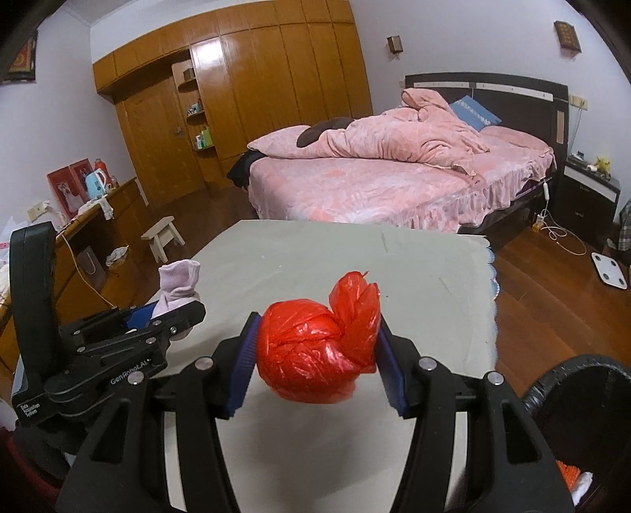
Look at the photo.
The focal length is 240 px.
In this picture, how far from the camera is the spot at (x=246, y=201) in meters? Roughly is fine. I'd say 2.4m.
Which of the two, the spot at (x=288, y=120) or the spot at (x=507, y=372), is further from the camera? It's the spot at (x=288, y=120).
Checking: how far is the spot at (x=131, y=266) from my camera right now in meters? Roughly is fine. I'd estimate 1.3m.
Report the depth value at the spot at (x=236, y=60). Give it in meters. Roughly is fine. It's about 2.1m away.
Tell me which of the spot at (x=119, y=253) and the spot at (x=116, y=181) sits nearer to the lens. The closer one is the spot at (x=119, y=253).
